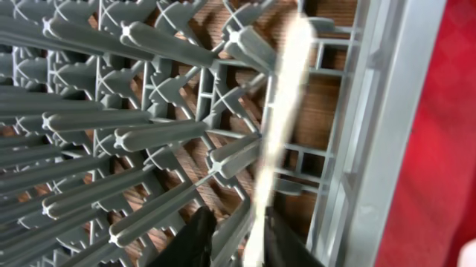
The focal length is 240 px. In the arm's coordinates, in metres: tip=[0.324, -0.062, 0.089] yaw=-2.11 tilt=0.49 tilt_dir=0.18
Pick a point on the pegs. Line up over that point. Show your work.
Pegs: pixel (88, 118)
Where the gripper would land: (275, 171)
Offset right in the image: about -0.110 m
Offset up in the image: about 0.037 m
Image right, in the arm's axes = (cos(yaw), sin(yaw)) = (cos(-2.11), sin(-2.11)) = (-0.513, -0.858)
Image up, in the arm's axes = (-sin(yaw), cos(yaw)) = (0.858, -0.513)
Move = offset right * image right + offset up * image up = -0.110 * (-0.513, -0.858) + 0.037 * (0.858, -0.513) = (0.088, 0.075) m
New position = tip + move = (0.324, -0.062) + (0.088, 0.075) = (0.412, 0.013) m
Distance to move = sqrt(0.088^2 + 0.075^2) = 0.116 m
Lined up before the move (within 0.02 m)? 0.116 >= 0.02, so no
